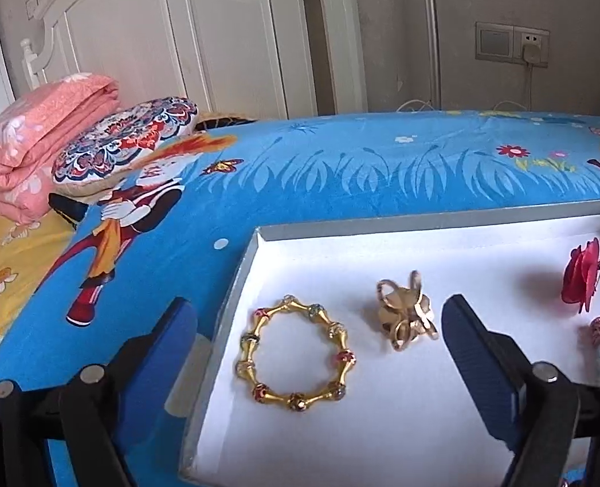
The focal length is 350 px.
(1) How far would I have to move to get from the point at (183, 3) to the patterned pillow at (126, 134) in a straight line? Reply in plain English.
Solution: The segment joining the point at (183, 3) and the patterned pillow at (126, 134) has a length of 44.4 cm.
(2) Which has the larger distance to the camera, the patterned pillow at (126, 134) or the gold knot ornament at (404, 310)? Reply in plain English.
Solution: Looking at the patterned pillow at (126, 134) and the gold knot ornament at (404, 310), the one further back is the patterned pillow.
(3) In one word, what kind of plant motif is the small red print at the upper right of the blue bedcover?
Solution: Flower
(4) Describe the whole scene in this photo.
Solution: A two-fingered gripper reaches toward a shallow white box holding a gold beaded bracelet, a gold-coloured ornament and a red item at the right edge. The box sits on a bed with a bright blue cartoon-print cover, with folded pink bedding and a patterned pillow to the left. Behind the bed are white panelled furniture and a grey wall with a socket.
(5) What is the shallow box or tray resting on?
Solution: The bed
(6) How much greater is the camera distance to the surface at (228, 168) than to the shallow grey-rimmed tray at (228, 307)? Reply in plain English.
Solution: The front-to-back separation from the shallow grey-rimmed tray at (228, 307) back to the surface at (228, 168) is 19.7 cm.
